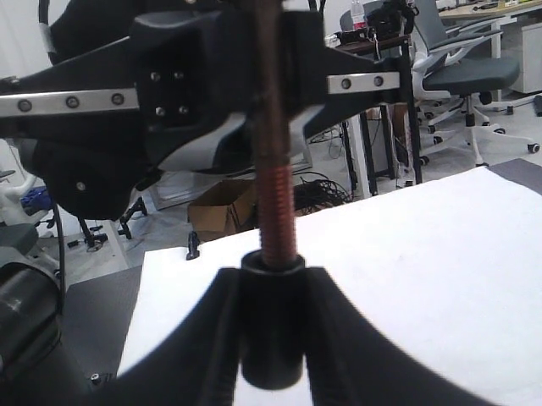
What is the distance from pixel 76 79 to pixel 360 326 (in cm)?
12.7

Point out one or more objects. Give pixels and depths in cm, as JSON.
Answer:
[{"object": "black sleeve", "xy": [271, 326], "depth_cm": 10.5}]

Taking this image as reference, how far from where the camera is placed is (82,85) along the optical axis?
149mm

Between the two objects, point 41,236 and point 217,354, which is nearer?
point 217,354

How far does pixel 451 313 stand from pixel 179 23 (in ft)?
1.35

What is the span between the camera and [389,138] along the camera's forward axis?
90.76 inches

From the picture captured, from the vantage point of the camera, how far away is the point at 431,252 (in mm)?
526

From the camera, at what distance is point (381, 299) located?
0.47 meters

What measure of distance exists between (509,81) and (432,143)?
2.029 ft

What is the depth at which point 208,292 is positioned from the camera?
0.10 metres

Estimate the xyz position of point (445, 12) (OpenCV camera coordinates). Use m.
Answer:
(1.336, -1.327, 3.229)

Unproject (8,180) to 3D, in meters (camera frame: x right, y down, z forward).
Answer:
(-1.369, -0.016, 2.164)

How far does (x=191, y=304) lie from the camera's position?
0.54 m

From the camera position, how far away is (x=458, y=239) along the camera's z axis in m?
0.54

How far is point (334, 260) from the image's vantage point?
1.827 ft

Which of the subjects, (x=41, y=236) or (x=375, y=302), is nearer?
(x=375, y=302)

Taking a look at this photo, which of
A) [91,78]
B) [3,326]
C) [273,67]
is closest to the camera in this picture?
[273,67]
